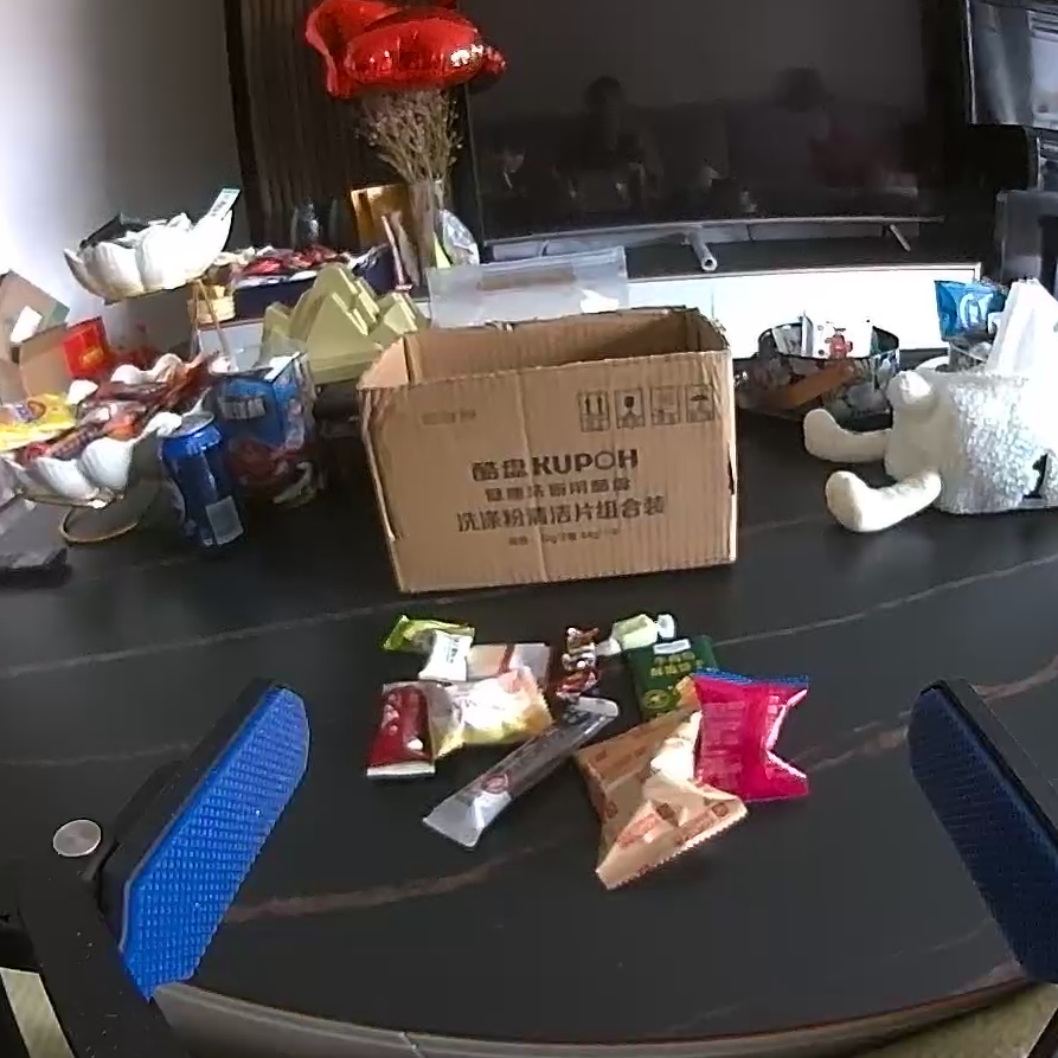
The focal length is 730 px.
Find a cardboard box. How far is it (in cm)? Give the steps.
Pixel: (575, 447)
Edges: (371, 467), (735, 432)
Size in pixels = √((735 - 371)² + (467 - 432)²) = 366 px
Actual size ≈ 22.7 cm
Depth = focal length · actual size / size in pixels = 730 · 22.7 / 366 = 45.3 cm
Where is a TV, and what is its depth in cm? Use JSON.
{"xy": [726, 89], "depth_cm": 165.1}
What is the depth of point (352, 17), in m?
1.508
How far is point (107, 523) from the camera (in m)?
0.629
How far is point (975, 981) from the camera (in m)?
0.207
